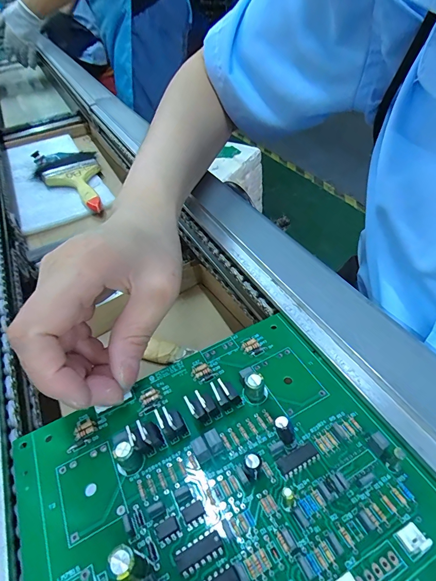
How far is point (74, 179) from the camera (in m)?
0.558
